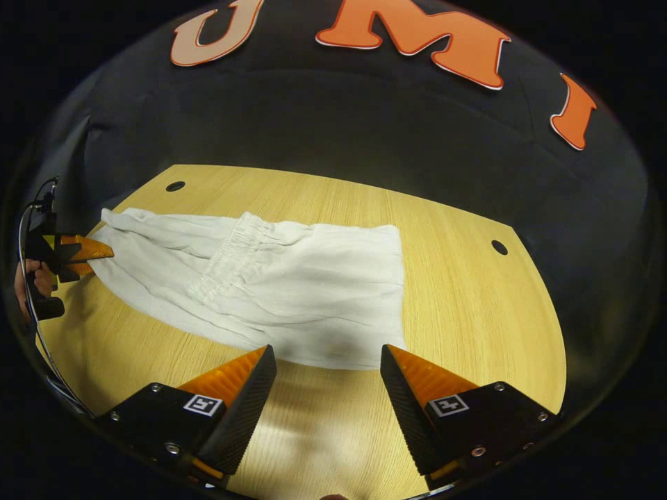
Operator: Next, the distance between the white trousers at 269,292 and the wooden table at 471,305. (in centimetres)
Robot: 32.2 cm.
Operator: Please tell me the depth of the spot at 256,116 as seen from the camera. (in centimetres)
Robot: 40.1 cm.
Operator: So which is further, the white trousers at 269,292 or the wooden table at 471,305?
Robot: The wooden table.
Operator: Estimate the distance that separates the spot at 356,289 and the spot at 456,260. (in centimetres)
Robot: 26.3 cm.
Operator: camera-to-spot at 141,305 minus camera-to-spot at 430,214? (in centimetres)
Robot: -28.9 cm.
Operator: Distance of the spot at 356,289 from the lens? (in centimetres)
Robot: 25.5 cm.
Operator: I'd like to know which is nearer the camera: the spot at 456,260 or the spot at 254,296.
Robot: The spot at 254,296.
